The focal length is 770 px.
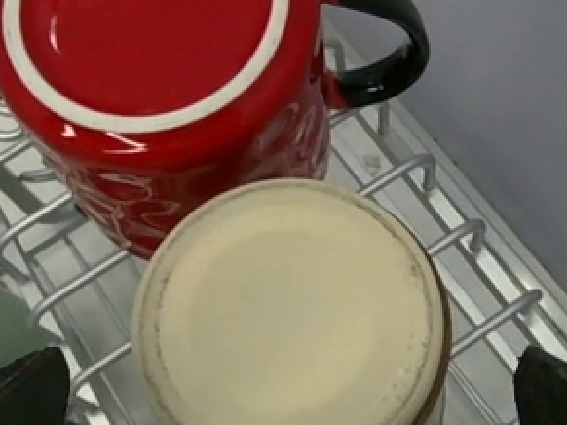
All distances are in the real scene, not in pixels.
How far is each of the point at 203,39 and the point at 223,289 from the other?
0.061 meters

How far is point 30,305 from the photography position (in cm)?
28.9

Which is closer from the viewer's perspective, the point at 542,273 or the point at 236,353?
the point at 236,353

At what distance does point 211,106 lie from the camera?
176 mm

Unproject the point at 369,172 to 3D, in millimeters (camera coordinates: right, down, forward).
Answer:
(59, -27, 527)

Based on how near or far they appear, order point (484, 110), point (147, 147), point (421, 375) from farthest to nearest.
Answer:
1. point (484, 110)
2. point (147, 147)
3. point (421, 375)

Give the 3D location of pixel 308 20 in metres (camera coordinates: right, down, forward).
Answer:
(0.006, -0.045, 0.185)

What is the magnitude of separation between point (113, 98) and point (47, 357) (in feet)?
0.227

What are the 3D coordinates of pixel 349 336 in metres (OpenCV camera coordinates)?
(0.013, 0.025, 0.153)

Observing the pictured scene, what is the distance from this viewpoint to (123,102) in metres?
0.177

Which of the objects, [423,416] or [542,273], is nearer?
[423,416]

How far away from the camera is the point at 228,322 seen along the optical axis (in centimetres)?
15.8

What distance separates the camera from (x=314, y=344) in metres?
0.153

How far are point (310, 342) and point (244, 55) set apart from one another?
0.069 m

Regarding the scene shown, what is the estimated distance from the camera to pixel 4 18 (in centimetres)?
18.6

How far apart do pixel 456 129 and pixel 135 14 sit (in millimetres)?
372

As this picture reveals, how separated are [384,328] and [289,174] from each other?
68 millimetres

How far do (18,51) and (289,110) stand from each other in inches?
2.57

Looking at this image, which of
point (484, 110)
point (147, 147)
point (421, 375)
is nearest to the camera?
point (421, 375)

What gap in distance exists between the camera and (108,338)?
1.610 feet

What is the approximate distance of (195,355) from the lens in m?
0.156

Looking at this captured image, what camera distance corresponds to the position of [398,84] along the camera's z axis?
255mm

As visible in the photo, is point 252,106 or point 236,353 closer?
point 236,353
